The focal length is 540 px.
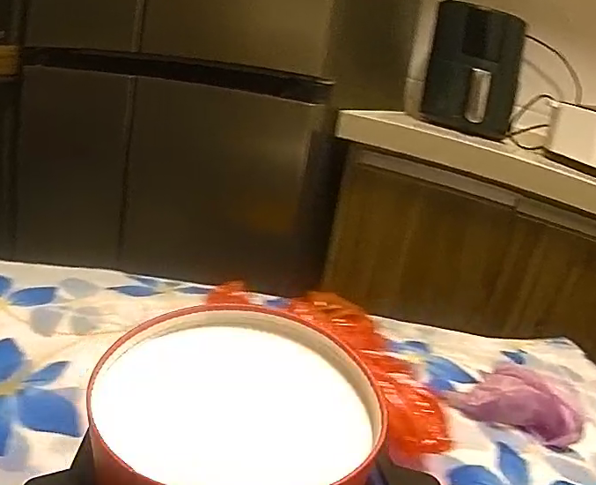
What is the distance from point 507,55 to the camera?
1.143 metres

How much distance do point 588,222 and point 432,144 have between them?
305 millimetres

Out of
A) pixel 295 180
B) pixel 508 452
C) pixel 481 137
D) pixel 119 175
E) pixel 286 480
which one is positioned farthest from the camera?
pixel 481 137

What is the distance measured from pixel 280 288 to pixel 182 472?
2.902 feet

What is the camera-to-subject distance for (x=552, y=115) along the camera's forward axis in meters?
1.191

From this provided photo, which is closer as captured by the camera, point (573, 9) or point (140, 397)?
point (140, 397)

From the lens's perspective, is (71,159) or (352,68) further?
(71,159)

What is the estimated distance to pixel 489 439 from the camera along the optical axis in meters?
0.349

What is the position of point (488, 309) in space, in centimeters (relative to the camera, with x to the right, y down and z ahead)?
(35.0, 11.6, 94.9)

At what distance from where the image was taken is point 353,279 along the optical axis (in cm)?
103.9

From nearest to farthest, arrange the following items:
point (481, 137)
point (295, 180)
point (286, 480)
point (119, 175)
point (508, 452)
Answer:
1. point (286, 480)
2. point (508, 452)
3. point (295, 180)
4. point (119, 175)
5. point (481, 137)

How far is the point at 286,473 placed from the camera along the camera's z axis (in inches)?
3.15

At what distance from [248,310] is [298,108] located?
0.785 metres

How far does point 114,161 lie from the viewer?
1019mm

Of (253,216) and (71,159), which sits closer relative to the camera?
(253,216)

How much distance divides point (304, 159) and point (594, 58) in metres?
0.923

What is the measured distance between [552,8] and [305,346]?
1.475 meters

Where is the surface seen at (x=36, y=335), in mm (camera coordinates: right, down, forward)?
(-187, 65, 356)

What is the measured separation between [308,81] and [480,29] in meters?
0.532

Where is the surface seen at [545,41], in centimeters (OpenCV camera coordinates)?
(66.1, -53.8, 126.8)

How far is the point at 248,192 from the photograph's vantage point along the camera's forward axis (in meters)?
0.930

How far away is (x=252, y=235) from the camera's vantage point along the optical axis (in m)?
0.949

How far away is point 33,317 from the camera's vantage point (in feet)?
1.241
